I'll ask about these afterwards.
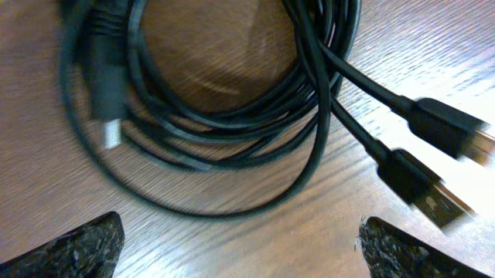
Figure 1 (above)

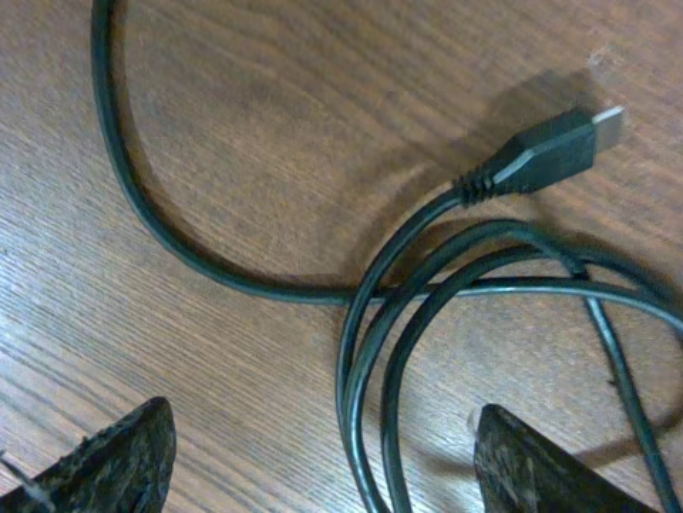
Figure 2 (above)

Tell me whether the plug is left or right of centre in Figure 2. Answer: Right.
